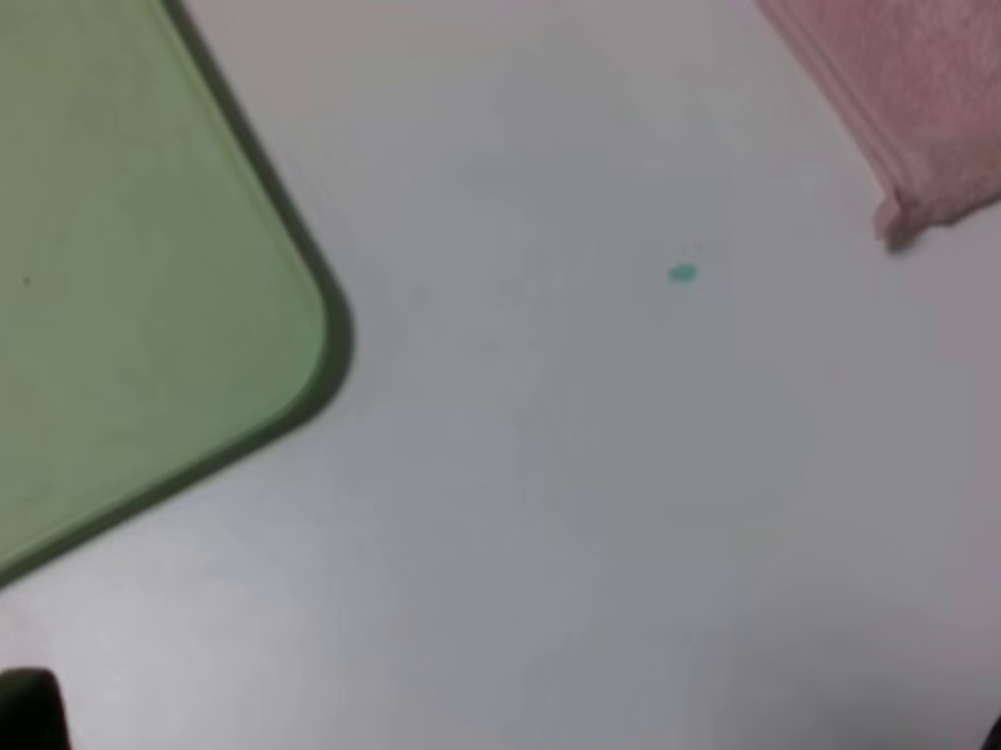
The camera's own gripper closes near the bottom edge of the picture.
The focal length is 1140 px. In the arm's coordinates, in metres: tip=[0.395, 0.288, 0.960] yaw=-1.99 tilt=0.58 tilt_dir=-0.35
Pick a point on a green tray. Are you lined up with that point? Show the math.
Green tray: at (116, 310)
Spot straight below the gripper: (548, 687)
Gap right in the image: about -0.131 m
Gap up in the image: about 0.117 m
Image right, in the arm's axes = (cos(yaw), sin(yaw)) = (cos(-1.99), sin(-1.99)) = (-0.407, -0.913)
Image up, in the arm's axes = (-sin(yaw), cos(yaw)) = (0.913, -0.407)
Move = gap right * image right + gap up * image up = -0.131 * (-0.407, -0.913) + 0.117 * (0.913, -0.407) = (0.160, 0.072) m
Target = tip + move = (0.395, 0.288) + (0.160, 0.072) = (0.555, 0.360) m
Distance to move = sqrt(0.160^2 + 0.072^2) = 0.175 m
Lined up (within 0.02 m)? 0.175 >= 0.02, so no
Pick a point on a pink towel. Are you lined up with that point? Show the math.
Pink towel: at (964, 95)
Spot straight below the gripper: (548, 687)
Gap right in the image: about 0.131 m
Gap up in the image: about 0.178 m
Image right, in the arm's axes = (cos(yaw), sin(yaw)) = (cos(-1.99), sin(-1.99)) = (-0.407, -0.913)
Image up, in the arm's axes = (-sin(yaw), cos(yaw)) = (0.913, -0.407)
Move = gap right * image right + gap up * image up = 0.131 * (-0.407, -0.913) + 0.178 * (0.913, -0.407) = (0.109, -0.192) m
Target = tip + move = (0.395, 0.288) + (0.109, -0.192) = (0.504, 0.096) m
Distance to move = sqrt(0.109^2 + (-0.192)^2) = 0.221 m
Lined up (within 0.02 m)? 0.221 >= 0.02, so no
